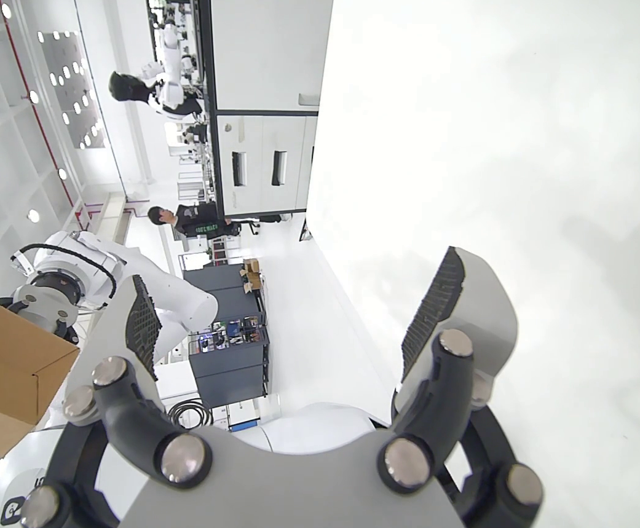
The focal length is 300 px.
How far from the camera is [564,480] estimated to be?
0.805 ft

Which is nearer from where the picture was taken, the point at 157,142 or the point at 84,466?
the point at 84,466

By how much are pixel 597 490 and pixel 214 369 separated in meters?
4.49

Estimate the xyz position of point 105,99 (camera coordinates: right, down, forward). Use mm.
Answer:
(-3855, -2947, 4825)

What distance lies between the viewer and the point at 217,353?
4.06 m

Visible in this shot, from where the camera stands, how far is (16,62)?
12.783ft

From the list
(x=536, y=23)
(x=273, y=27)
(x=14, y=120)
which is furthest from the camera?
(x=14, y=120)

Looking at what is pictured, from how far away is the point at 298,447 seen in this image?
1.534ft

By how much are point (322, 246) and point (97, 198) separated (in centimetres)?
689.1

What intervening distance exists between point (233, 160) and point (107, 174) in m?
6.30

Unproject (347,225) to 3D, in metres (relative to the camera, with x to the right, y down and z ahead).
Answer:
(0.048, -0.074, 0.576)

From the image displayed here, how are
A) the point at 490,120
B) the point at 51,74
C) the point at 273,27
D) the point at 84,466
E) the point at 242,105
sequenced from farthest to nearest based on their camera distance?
the point at 51,74 > the point at 242,105 > the point at 273,27 > the point at 490,120 > the point at 84,466

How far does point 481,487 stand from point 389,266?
15.90 inches

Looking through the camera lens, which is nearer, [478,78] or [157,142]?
[478,78]

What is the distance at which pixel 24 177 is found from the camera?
13.517ft

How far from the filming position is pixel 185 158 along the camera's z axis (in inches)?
217.57

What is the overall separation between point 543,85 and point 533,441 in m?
0.31

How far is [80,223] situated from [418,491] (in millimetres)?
7230

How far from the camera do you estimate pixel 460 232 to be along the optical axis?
12.99 inches

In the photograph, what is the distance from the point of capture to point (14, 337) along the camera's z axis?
0.23m

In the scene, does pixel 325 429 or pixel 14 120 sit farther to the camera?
pixel 14 120

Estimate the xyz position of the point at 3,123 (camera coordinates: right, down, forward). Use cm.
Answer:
(-470.2, -208.7, 375.6)

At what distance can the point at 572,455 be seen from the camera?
0.24 m
